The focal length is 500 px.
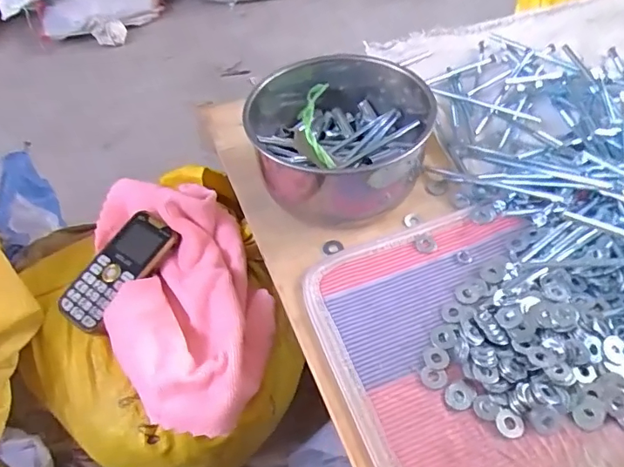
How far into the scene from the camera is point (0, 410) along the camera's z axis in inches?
17.01

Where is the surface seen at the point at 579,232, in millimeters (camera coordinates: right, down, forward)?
(228, -1, 427)

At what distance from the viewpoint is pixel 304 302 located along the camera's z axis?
1.355ft

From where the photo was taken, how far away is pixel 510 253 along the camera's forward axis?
427mm

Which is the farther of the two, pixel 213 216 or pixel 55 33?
pixel 55 33

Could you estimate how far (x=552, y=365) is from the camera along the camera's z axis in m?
0.356

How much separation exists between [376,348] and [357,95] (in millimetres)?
281

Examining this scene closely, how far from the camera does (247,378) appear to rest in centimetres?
42.8

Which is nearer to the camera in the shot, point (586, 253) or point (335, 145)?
point (586, 253)

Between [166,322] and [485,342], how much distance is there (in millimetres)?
278

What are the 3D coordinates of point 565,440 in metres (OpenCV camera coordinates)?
(0.168, 0.137, 0.333)

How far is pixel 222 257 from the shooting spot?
49.4 cm

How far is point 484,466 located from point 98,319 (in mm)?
346

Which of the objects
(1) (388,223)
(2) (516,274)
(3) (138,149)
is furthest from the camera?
(3) (138,149)

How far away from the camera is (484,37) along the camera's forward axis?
656 mm

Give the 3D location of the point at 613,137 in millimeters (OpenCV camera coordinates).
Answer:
(277, -89, 462)

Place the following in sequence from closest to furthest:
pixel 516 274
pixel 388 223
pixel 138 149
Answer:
pixel 516 274, pixel 388 223, pixel 138 149

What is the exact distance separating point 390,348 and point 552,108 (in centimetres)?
35.5

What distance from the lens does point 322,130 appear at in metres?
0.503

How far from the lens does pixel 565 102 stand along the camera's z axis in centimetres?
55.2

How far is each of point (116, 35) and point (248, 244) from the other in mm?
1331

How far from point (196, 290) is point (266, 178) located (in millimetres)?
131
